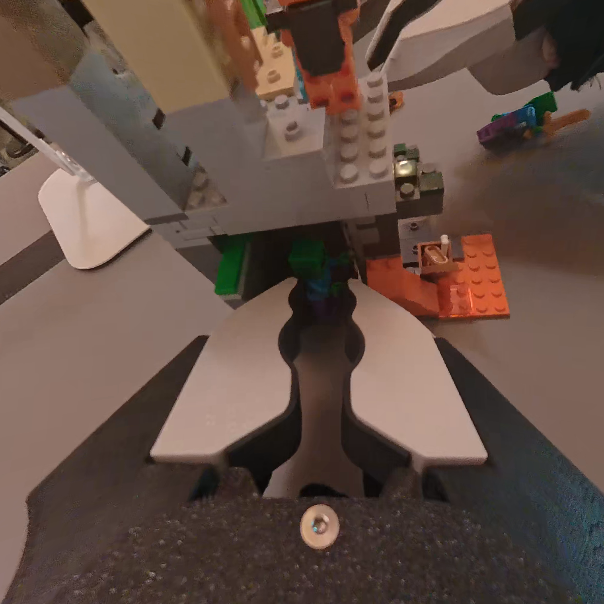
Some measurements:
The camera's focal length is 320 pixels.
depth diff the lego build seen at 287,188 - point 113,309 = -15.0 cm
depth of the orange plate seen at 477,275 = 15.8 cm
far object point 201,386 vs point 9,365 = Point 9,365
